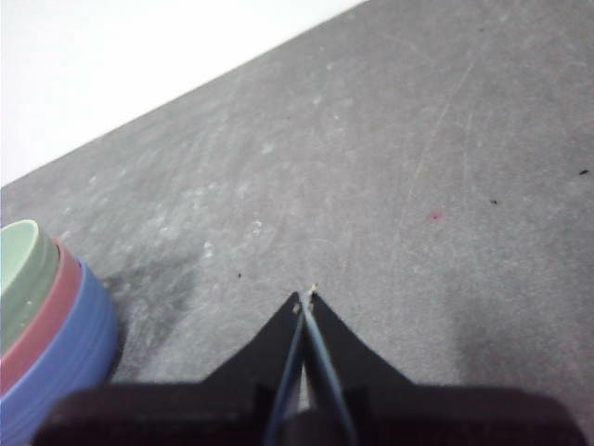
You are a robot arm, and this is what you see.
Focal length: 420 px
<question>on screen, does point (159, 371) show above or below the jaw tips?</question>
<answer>below</answer>
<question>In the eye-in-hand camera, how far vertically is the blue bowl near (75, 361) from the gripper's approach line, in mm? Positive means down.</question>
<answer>114</answer>
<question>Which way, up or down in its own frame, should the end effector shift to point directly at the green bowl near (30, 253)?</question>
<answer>down</answer>
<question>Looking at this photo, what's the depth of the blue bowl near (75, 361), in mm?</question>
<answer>278</answer>
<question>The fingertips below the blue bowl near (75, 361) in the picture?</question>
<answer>no</answer>
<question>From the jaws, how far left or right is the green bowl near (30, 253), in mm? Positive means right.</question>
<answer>-172</answer>
